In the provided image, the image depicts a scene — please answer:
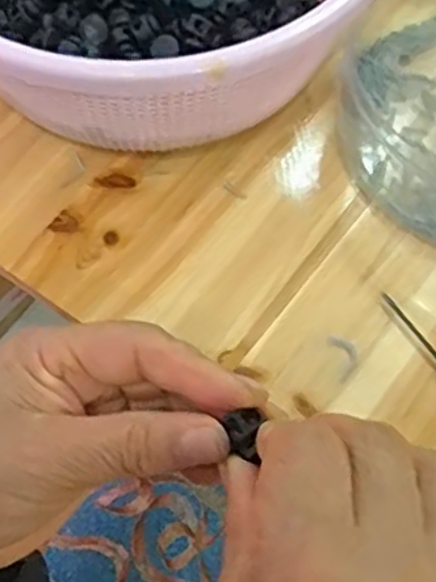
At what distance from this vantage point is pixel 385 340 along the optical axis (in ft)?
1.33

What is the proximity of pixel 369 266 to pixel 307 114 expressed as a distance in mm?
114

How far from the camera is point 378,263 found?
1.423 ft

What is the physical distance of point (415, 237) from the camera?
0.44 meters

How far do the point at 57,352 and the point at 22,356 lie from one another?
1.2cm

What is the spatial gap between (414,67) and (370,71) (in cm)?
2.9

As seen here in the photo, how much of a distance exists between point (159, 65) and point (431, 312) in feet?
0.63

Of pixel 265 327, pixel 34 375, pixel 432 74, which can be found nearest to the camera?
pixel 34 375

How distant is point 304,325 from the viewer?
41.3 cm

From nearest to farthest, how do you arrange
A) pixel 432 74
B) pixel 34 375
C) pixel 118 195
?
pixel 34 375, pixel 118 195, pixel 432 74

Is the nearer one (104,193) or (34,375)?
(34,375)

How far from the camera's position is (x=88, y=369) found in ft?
0.83

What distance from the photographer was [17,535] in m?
0.25

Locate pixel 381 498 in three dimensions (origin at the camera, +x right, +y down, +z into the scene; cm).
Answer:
(4.1, 5.2, 18.3)

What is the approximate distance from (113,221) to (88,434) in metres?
0.22

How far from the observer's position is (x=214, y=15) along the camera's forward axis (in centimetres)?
46.2

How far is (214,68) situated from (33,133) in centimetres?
16.1

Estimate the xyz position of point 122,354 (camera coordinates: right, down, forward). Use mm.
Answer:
(-32, 21, 249)

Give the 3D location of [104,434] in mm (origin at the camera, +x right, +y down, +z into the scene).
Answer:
(-38, 48, 242)

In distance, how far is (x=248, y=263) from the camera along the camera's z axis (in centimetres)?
43.2

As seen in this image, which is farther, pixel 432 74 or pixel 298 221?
pixel 432 74

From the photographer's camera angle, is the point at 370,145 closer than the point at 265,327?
No

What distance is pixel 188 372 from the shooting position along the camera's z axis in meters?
0.24
